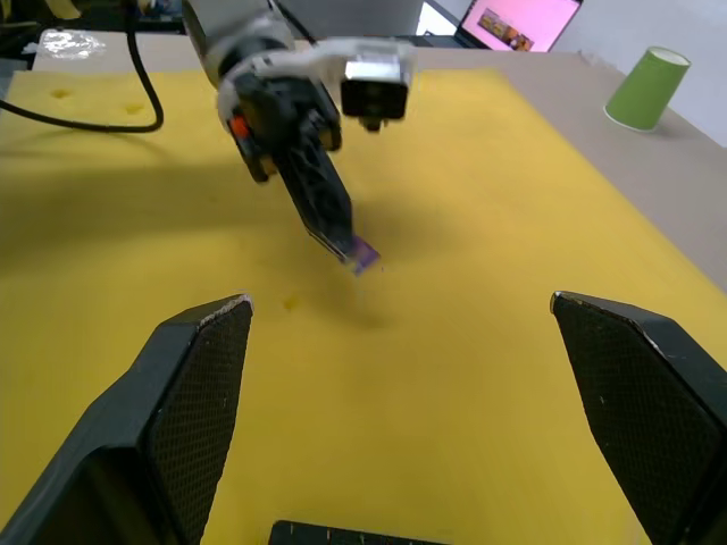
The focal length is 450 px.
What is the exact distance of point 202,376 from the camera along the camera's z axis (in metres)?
0.073

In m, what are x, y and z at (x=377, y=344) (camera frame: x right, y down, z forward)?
(0.009, 0.042, 0.254)

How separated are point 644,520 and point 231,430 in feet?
0.242

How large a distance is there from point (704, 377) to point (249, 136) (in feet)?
0.770

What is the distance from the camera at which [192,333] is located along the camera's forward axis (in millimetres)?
72

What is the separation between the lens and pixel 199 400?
71 mm

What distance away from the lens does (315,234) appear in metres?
0.245

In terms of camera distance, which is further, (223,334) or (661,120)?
(661,120)

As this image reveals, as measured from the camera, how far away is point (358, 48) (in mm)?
257

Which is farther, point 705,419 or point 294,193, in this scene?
point 294,193

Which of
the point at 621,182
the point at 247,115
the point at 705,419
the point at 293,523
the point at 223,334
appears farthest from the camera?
the point at 621,182

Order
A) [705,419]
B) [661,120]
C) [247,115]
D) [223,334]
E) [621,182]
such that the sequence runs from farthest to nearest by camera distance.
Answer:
[661,120], [621,182], [247,115], [223,334], [705,419]

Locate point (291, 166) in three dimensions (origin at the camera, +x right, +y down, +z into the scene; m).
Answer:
(-0.038, -0.057, 0.244)

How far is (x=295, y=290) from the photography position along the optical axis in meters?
0.270

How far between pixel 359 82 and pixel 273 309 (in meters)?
0.137

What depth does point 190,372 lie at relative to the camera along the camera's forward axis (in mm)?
68

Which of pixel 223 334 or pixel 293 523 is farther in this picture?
pixel 293 523

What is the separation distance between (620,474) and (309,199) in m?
0.192

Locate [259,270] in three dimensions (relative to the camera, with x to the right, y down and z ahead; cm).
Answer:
(-6.2, 0.0, 27.5)

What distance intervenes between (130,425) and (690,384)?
0.077m

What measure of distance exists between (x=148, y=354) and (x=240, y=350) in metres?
0.029

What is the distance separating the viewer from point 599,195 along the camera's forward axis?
414mm

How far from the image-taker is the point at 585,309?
0.292 ft
